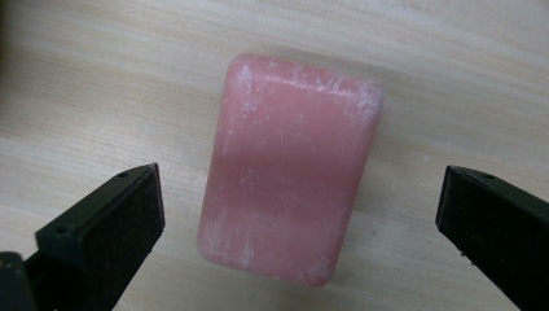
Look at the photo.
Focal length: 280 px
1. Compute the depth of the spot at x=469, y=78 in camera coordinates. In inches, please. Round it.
~4 inches
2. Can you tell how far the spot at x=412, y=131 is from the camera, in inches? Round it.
~5 inches
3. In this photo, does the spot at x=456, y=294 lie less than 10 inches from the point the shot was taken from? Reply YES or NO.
YES
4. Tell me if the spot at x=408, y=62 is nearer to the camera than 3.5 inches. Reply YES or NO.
NO
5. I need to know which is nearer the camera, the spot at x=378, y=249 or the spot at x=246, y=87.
The spot at x=246, y=87
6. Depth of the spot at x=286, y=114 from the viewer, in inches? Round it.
~4 inches
